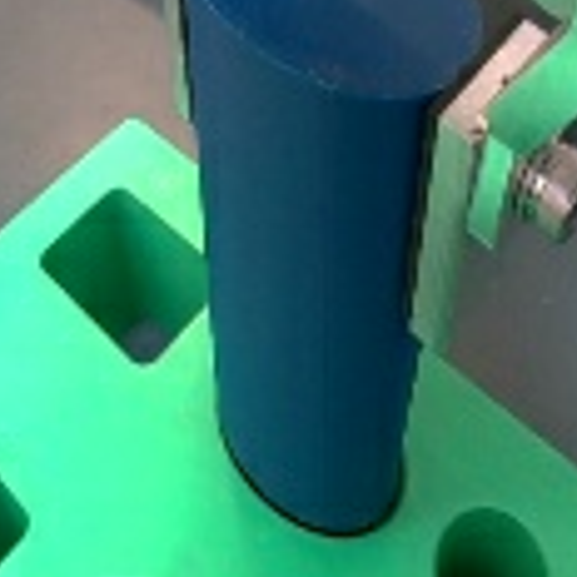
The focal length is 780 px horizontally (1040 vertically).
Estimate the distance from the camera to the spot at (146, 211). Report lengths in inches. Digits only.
10.0

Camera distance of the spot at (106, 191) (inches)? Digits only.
10.1

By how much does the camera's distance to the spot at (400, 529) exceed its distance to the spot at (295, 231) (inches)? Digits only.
2.3

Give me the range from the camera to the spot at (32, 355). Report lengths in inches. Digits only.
8.8

